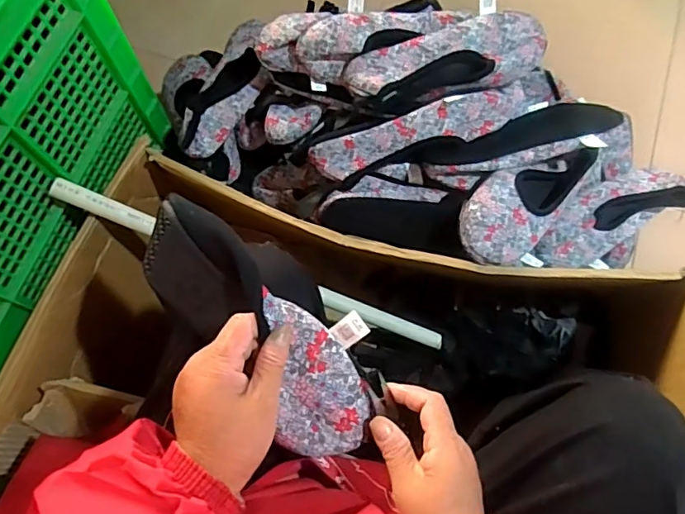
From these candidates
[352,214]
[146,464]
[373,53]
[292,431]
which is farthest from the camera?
[352,214]

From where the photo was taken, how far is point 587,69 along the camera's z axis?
3.788ft

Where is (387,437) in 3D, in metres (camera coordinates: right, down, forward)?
(0.033, 0.135, 0.399)

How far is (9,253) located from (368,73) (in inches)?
18.97

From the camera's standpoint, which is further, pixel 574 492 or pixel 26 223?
pixel 26 223

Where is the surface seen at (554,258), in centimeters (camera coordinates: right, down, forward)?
(29.2, 0.2, 73.6)

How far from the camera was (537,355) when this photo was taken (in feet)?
2.624

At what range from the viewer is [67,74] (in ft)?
2.010

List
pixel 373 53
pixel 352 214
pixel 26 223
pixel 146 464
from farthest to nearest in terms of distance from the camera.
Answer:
pixel 352 214 → pixel 373 53 → pixel 26 223 → pixel 146 464

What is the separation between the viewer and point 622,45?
1.151 meters

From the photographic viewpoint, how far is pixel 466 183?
27.01 inches

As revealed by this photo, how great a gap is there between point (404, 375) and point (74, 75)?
0.630 meters

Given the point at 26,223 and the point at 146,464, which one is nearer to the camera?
the point at 146,464

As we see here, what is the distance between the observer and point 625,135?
2.689 feet

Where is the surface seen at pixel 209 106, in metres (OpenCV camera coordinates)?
(-0.193, -0.219, 0.773)

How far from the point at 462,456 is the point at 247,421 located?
15.5cm

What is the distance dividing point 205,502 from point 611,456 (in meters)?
0.300

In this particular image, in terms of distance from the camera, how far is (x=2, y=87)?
0.532 meters

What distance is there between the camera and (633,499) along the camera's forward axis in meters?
0.394

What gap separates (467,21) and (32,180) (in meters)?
0.570

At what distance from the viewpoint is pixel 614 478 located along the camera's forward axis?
1.307 feet

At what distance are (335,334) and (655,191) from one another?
586mm

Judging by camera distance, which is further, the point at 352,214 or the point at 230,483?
the point at 352,214
